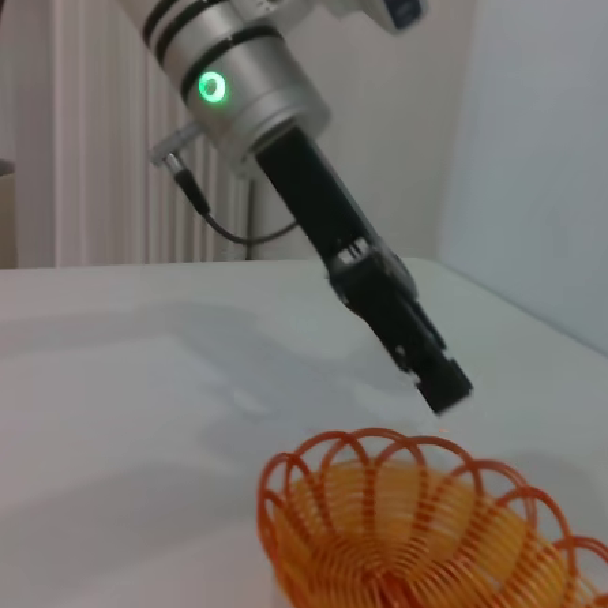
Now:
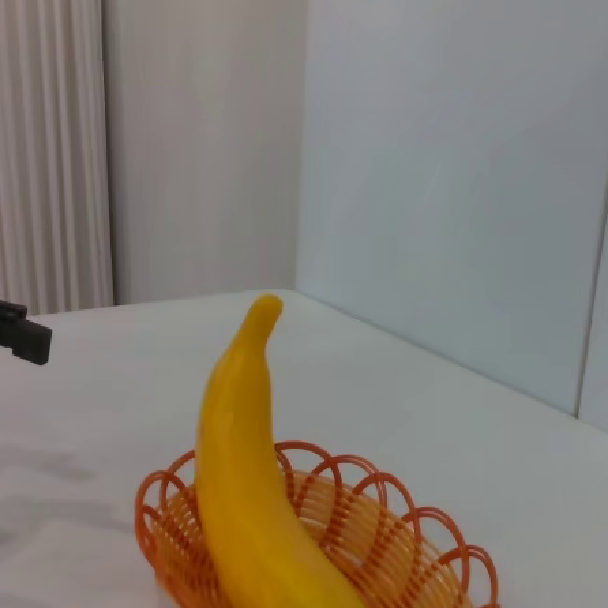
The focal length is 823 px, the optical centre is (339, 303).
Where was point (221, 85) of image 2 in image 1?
[376, 33]
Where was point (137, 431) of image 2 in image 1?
[264, 394]
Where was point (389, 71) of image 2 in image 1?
[570, 24]
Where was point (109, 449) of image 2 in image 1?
[236, 411]
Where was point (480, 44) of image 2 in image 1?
out of view
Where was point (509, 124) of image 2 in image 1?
out of view
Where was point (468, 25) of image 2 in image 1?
out of view
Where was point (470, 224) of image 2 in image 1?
out of view
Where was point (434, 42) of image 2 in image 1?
out of view
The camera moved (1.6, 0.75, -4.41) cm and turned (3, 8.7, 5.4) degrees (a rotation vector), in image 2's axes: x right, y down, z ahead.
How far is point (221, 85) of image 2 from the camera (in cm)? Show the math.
Match in image 1: (376, 33)
Lens distortion: small
Without the rotation = (376, 33) rotated by (-3, -8.7, -5.4) degrees = (228, 82)
Shift in x = 228 - 221 = 7 px, too small to triangulate
Depth by eye ≈ 135.7 cm
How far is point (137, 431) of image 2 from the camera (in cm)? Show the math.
Match in image 1: (264, 394)
Lens distortion: small
Without the rotation = (264, 394) rotated by (-3, -8.7, -5.4) degrees = (146, 454)
Shift in y = 454 - 431 = 23 px
Pixels from centre = 454 - 303 = 151 px
Depth = (focal length * move down - pixels from centre * move ahead) / shift = (823 * 0.75 - 151 * (-4.41)) / 23 = (617.25 - (-665.91)) / 23 = 1283.16 / 23 = 55.8 cm
